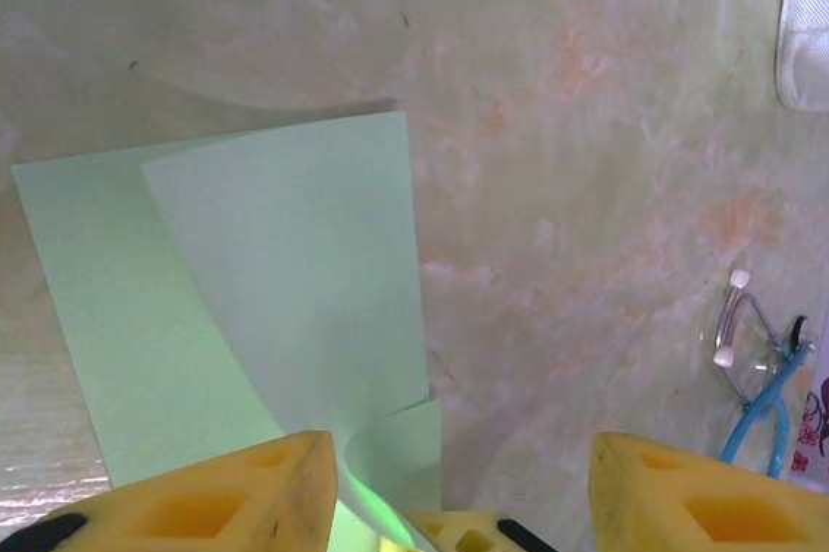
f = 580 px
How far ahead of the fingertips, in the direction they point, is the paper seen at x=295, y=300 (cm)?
Estimated 6.5 cm.
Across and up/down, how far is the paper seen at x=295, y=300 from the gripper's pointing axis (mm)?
Go 48 mm to the left and 21 mm down.
